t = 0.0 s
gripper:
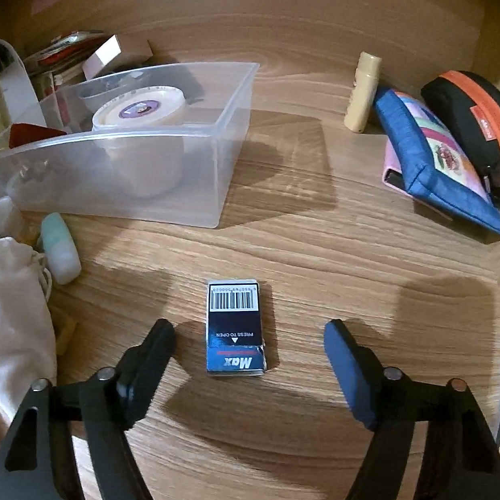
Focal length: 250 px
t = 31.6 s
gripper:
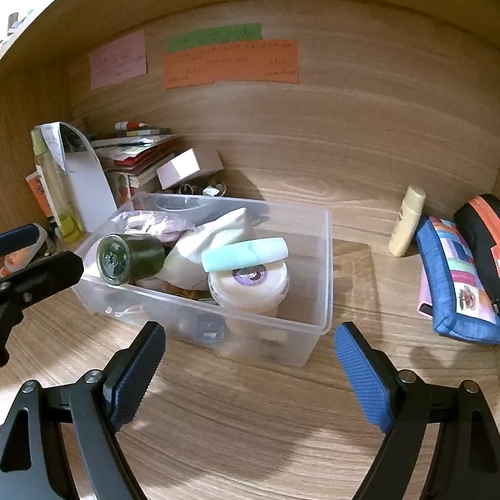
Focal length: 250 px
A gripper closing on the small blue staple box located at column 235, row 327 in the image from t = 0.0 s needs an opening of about 2.7 centimetres.
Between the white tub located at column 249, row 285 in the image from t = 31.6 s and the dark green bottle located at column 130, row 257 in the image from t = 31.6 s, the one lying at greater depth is the white tub.
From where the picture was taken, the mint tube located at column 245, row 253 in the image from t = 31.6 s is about 19.8 centimetres away.
